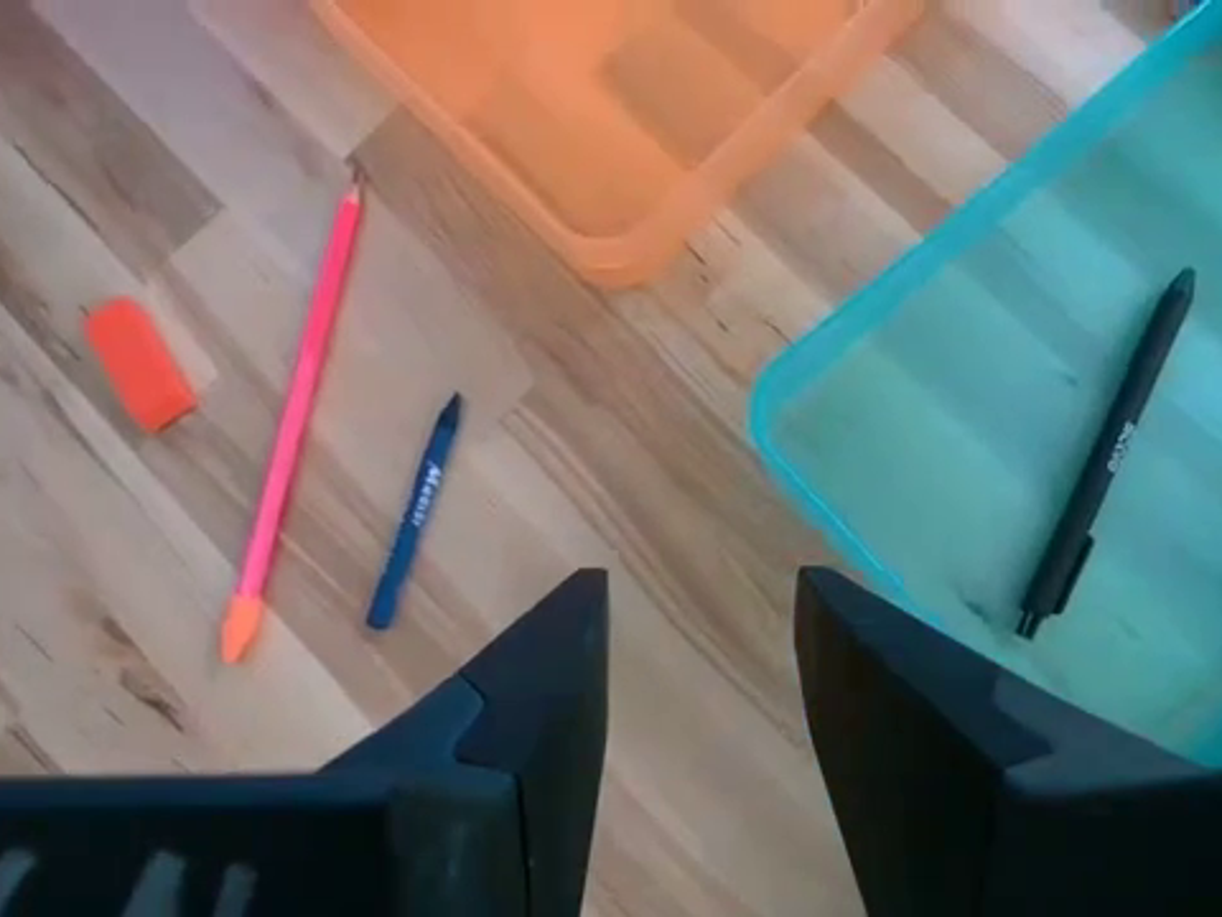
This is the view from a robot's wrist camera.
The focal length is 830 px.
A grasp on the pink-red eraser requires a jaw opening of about 1 in.
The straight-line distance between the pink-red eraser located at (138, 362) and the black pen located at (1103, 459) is 14 in.
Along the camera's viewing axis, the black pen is 11 in out.
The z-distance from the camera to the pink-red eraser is 12 in.
